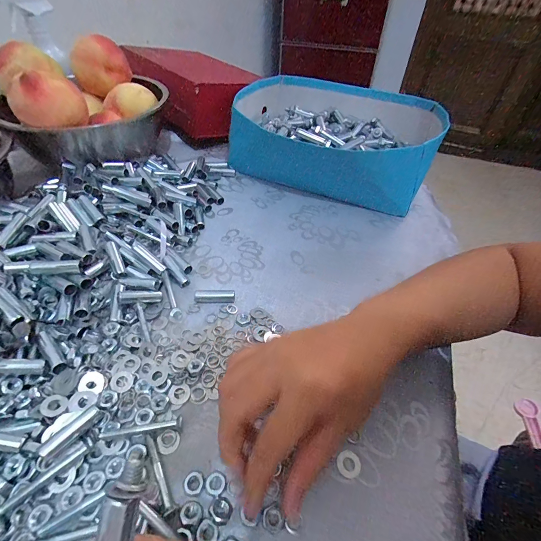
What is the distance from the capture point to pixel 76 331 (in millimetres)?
271

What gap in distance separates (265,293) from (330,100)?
16.82 inches

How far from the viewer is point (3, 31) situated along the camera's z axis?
485 millimetres

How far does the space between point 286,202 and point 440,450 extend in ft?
1.078

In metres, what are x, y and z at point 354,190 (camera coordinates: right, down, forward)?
(0.116, -0.111, 0.427)

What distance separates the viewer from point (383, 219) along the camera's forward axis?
1.374 ft

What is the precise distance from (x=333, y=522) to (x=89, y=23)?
1.458 metres

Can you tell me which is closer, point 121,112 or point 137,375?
point 137,375

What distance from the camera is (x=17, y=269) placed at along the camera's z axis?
0.274 m

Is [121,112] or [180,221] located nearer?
[180,221]

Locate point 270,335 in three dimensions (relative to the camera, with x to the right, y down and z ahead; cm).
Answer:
(0.0, 5.9, 27.8)

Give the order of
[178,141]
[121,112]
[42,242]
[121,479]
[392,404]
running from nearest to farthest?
[121,479], [392,404], [42,242], [121,112], [178,141]

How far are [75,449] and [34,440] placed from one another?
0.029 m

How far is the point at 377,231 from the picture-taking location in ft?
1.314

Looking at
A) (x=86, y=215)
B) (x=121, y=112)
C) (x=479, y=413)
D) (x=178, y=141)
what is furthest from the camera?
(x=479, y=413)

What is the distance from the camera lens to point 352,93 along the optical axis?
53.1 centimetres

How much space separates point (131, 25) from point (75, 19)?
8.55 inches

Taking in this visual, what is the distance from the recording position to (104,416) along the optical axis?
225 mm

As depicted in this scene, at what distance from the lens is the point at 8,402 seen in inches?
8.73

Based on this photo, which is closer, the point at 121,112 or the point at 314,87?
the point at 121,112

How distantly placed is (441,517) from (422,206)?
370 mm

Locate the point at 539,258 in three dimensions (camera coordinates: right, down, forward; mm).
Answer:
(250, -11, 286)

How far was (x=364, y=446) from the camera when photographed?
0.224 m
